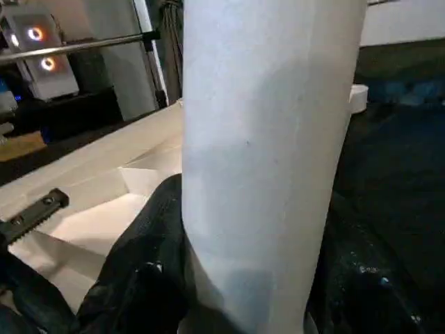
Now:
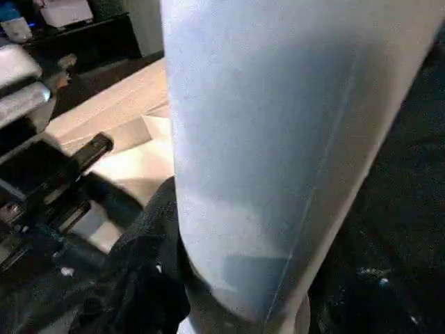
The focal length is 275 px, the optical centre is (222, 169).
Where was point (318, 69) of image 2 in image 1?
out of view
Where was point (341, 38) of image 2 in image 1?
out of view
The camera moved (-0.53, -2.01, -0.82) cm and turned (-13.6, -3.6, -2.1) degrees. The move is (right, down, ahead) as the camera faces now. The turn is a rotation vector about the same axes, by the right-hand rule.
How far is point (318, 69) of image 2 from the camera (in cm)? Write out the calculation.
Match in image 1: out of view, so can't triangulate
Estimated depth ~ 3.9 cm
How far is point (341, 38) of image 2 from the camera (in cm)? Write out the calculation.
Match in image 1: out of view, so can't triangulate
Estimated depth ~ 3.7 cm
